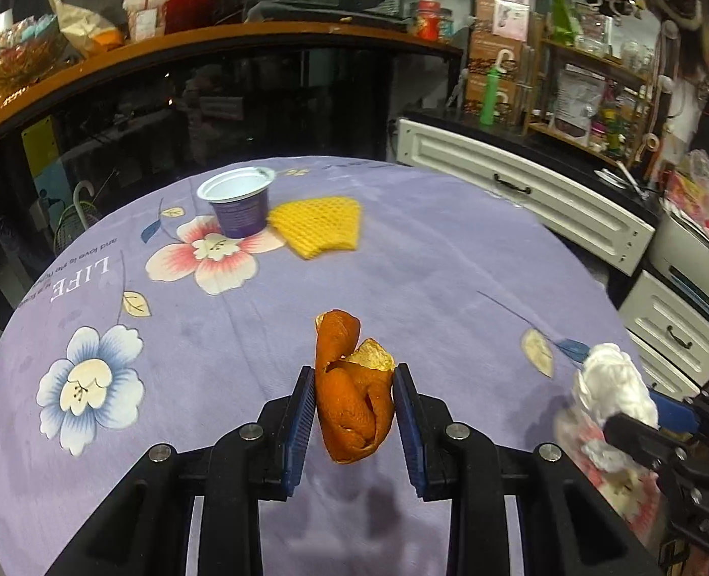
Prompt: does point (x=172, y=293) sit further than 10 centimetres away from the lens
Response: Yes.

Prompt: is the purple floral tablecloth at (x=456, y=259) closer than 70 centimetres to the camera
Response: Yes.

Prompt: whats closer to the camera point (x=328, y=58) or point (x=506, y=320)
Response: Point (x=506, y=320).

